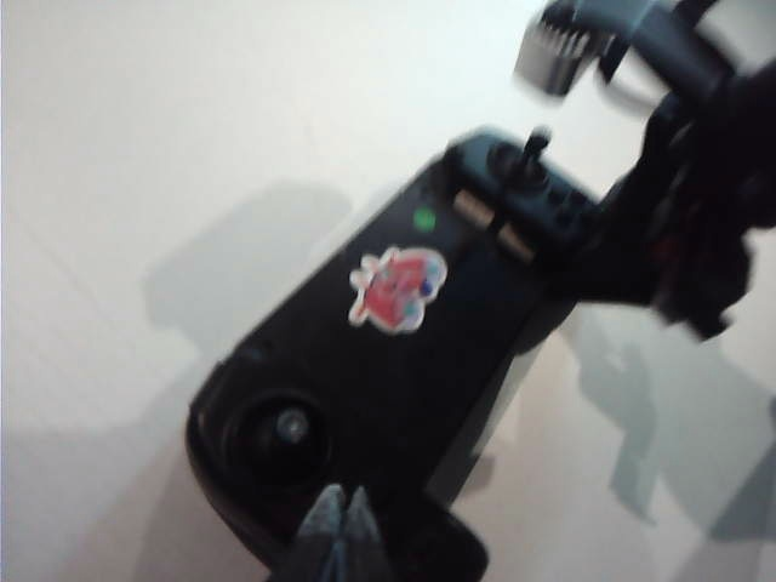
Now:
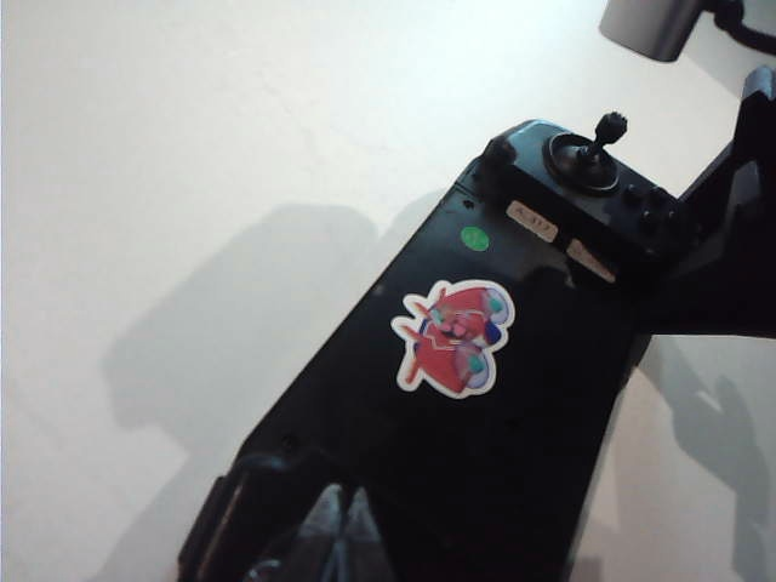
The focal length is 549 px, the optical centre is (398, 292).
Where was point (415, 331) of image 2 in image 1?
[366, 282]
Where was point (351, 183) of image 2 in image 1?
[337, 168]
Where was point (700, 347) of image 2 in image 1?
[617, 320]
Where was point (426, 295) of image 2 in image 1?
[379, 257]
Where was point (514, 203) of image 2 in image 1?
[460, 191]
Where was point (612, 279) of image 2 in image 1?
[532, 255]
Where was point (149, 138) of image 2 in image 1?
[184, 124]
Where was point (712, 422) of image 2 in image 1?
[614, 378]
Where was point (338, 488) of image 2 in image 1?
[294, 373]
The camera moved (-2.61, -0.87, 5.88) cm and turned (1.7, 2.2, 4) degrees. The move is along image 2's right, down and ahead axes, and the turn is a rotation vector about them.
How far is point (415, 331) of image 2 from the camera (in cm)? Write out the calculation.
Same point in image 1: (366, 282)
Lens distortion: small
With the camera's turn undone = (366, 282) rotated by (-1.7, -2.2, -4) degrees = (345, 301)
Disparity in x = 345 - 415 = -70 px
Pixels from centre = 345 - 398 = -53 px
Depth = (focal length × move right - pixels from centre × move ahead) / disparity = (549 × (-2.61) - (-53) × 5.88) / (-70) = (-1432.89 - (-311.64)) / (-70) = -1121.25 / (-70) = 16.0 cm
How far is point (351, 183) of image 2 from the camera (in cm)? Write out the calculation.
Same point in image 1: (337, 168)
Lens distortion: small
With the camera's turn undone = (337, 168) rotated by (-1.7, -2.2, -4) degrees = (308, 190)
Disparity in x = 308 - 351 = -43 px
Pixels from centre = 308 - 398 = -90 px
Depth = (focal length × move right - pixels from centre × move ahead) / disparity = (549 × (-2.61) - (-90) × 5.88) / (-43) = (-1432.89 - (-529.2)) / (-43) = -903.69 / (-43) = 21.0 cm
